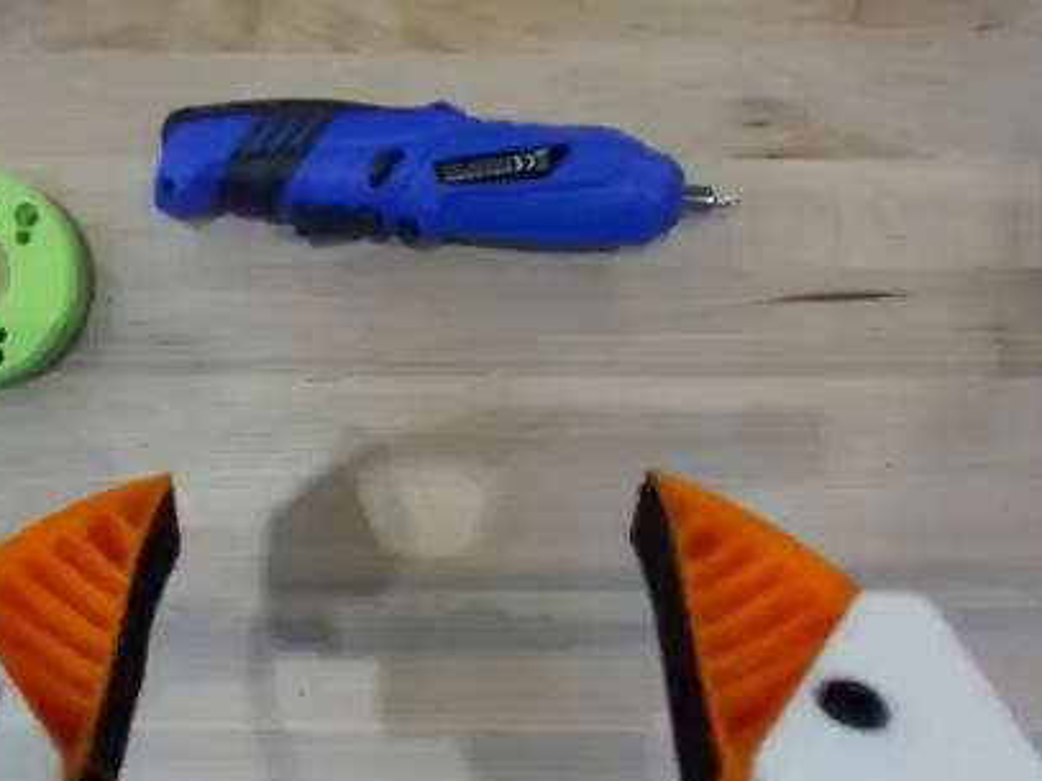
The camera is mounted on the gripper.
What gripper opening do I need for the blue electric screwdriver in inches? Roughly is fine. Roughly 2 inches.
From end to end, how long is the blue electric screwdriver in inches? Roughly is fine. It measures roughly 8 inches.
